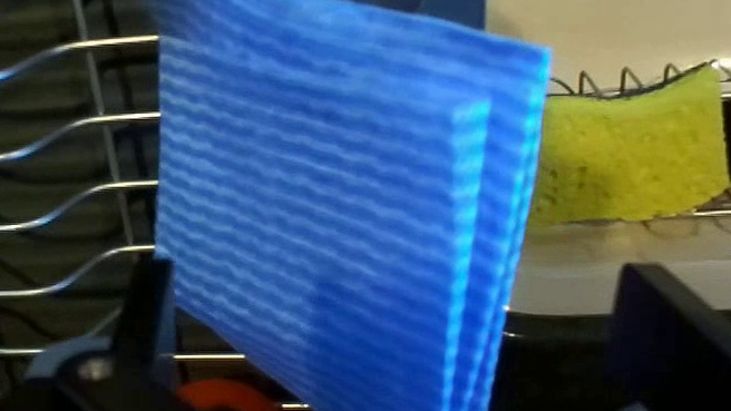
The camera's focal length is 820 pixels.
Question: From where this photo was taken, how far away is the surface at (576, 273)?
Answer: 45.3 cm.

Question: Depth reading at the yellow sponge?
Answer: 43.4 cm, roughly.

